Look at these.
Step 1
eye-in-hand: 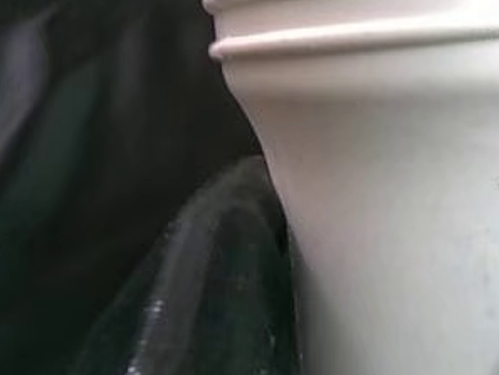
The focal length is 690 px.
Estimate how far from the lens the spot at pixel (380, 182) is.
I'd estimate 0.06 metres.
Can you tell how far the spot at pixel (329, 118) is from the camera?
The spot at pixel (329, 118) sits about 0.06 metres away.
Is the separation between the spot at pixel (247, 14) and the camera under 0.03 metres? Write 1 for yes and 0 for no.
0
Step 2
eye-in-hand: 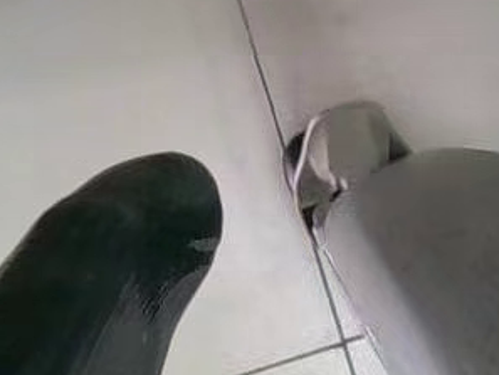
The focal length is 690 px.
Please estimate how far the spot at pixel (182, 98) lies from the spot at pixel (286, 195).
About 0.13 metres.
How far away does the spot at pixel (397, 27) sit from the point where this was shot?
Its depth is about 0.60 metres.
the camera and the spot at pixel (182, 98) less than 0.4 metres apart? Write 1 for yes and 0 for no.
0
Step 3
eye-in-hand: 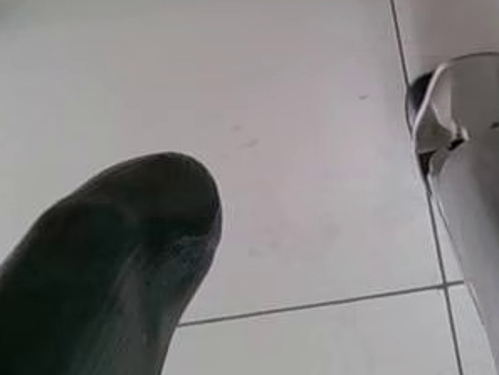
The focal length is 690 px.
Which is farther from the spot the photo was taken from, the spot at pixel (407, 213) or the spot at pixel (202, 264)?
The farther one is the spot at pixel (407, 213).
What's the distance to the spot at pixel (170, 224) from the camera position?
It's about 0.09 metres away.
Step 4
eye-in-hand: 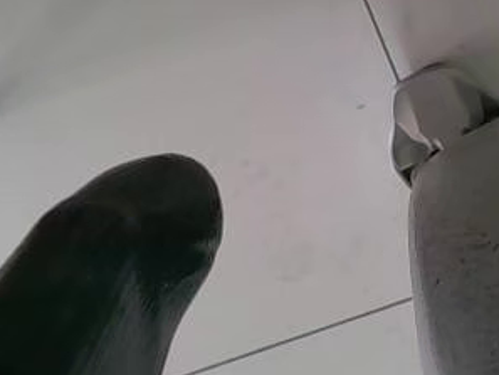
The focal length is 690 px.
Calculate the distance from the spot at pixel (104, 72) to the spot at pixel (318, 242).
It's about 0.25 metres.
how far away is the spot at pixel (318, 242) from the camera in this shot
Its depth is about 0.65 metres.
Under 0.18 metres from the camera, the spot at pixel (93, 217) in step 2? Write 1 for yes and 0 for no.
1
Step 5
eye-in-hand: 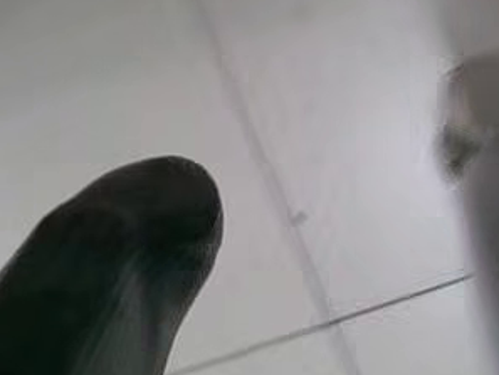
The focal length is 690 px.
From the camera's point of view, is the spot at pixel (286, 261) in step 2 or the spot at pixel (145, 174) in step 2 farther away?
Looks like the spot at pixel (286, 261) in step 2.
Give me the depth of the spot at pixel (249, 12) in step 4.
Its depth is about 0.60 metres.
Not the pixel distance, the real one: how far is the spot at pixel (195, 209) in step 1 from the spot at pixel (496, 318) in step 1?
Roughly 0.03 metres.
